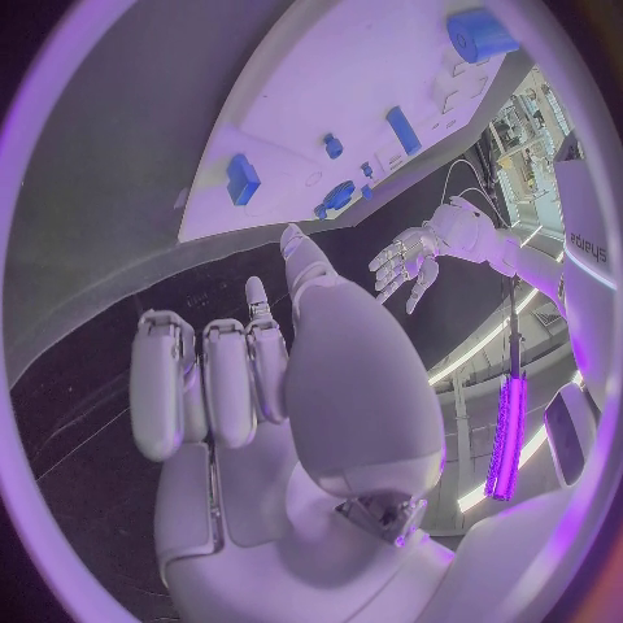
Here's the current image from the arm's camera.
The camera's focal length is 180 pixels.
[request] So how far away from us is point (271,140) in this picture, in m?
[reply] Somewhere near 0.101 m.
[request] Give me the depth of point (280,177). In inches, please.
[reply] About 6.0 in.
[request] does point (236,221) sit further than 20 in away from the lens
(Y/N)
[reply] N.
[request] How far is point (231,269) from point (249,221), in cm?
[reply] Roughly 66.6 cm in a straight line.
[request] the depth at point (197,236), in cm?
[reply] Point (197,236) sits about 16.1 cm away.
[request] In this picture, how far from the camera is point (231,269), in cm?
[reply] Depth: 80.4 cm.
